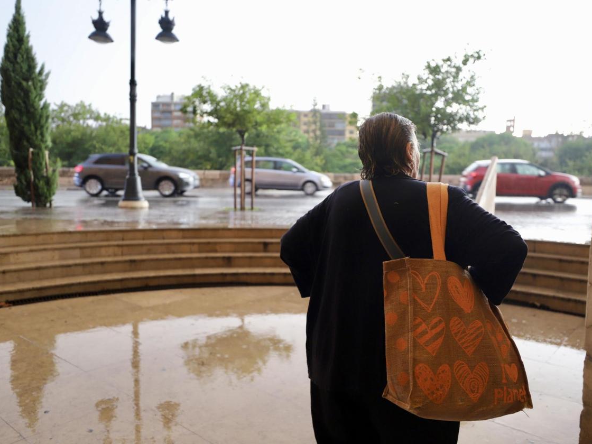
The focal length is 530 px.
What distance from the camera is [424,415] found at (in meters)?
1.57

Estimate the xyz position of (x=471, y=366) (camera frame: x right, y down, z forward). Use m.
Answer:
(0.52, 0.43, 1.57)

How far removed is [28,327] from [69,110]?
161ft

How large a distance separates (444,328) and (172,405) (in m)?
2.07

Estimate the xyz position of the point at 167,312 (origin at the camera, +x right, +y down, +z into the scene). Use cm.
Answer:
(-125, 88, 517)

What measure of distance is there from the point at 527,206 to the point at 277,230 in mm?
10586

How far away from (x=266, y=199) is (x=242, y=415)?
14394mm

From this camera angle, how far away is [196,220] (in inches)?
361

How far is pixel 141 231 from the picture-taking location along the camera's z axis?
718 cm

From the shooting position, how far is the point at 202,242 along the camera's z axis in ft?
23.3

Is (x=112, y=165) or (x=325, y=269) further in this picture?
(x=112, y=165)

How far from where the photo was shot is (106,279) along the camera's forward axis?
6.01 m

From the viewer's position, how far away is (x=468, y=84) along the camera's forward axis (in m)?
16.4

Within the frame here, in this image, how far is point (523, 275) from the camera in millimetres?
6182

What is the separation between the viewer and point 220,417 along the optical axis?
297cm

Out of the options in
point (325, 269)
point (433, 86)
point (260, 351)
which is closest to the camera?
point (325, 269)

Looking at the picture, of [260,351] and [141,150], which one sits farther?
[141,150]

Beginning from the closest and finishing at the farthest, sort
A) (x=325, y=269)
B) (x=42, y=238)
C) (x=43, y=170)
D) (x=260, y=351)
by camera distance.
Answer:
(x=325, y=269), (x=260, y=351), (x=42, y=238), (x=43, y=170)

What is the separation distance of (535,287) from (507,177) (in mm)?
12008

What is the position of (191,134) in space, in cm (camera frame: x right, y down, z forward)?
(-854, -716, 4352)

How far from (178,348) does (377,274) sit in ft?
9.16

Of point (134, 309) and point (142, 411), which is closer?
point (142, 411)

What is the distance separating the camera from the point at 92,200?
15.1 metres
